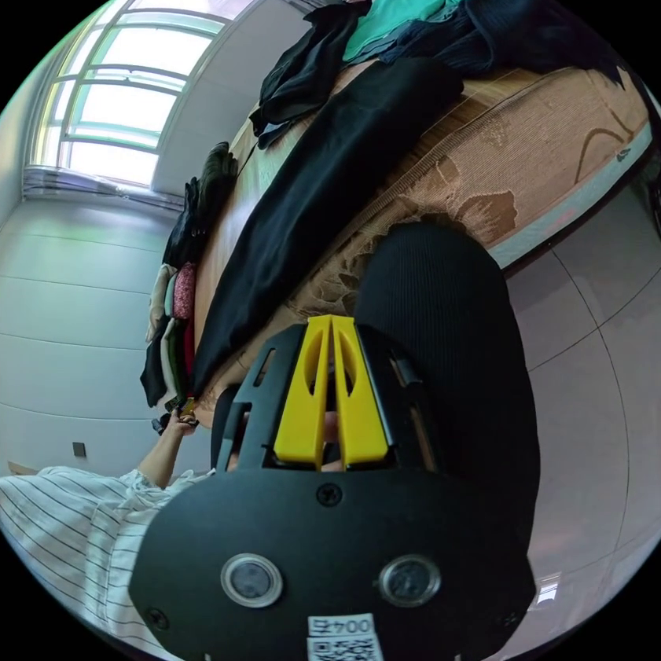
Looking through the camera, point (204, 192) is about 0.85 m away.
Between point (205, 214) and point (283, 138), the one more in the foreground is point (283, 138).
Depth-wise, of point (211, 320) and point (271, 316), the nearer is point (271, 316).
The camera is separated from point (504, 229) by 0.24 m.
